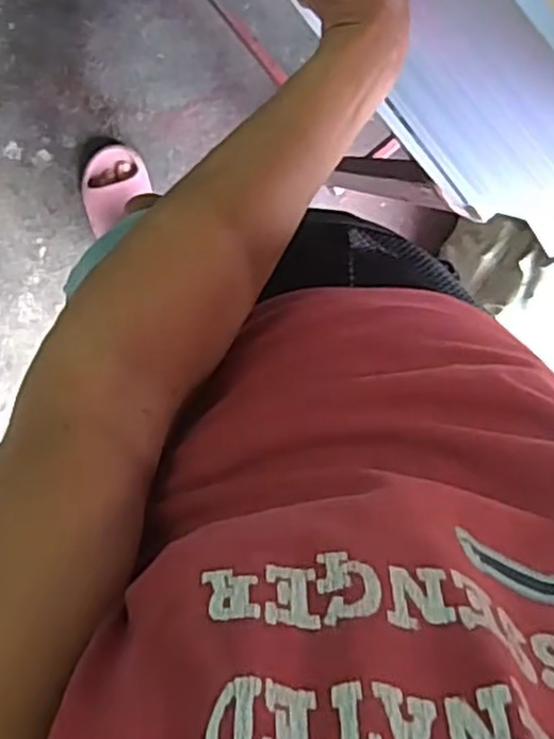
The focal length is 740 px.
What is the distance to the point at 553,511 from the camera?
0.943ft

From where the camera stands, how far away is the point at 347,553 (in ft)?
0.74

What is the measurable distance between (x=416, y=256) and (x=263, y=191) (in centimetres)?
16.1

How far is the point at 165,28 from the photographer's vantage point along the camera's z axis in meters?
1.26

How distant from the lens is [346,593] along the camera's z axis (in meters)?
0.21

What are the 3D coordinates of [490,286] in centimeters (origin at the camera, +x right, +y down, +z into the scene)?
(36.5, -15.4, 128.2)

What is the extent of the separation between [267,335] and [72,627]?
7.85 inches

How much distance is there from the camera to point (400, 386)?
1.101ft

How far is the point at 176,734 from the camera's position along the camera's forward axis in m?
0.18

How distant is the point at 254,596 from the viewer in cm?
20.9

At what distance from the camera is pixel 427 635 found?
20.5 cm

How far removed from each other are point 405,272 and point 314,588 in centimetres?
31.1

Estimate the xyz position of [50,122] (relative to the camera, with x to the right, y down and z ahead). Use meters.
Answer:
(-0.416, -0.456, 1.283)

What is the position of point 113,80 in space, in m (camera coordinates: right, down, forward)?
(-0.301, -0.533, 1.270)

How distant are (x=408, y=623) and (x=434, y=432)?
0.391 ft

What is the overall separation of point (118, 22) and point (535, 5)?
111.0 centimetres

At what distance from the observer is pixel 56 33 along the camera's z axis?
48.41 inches

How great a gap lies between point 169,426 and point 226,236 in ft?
0.30
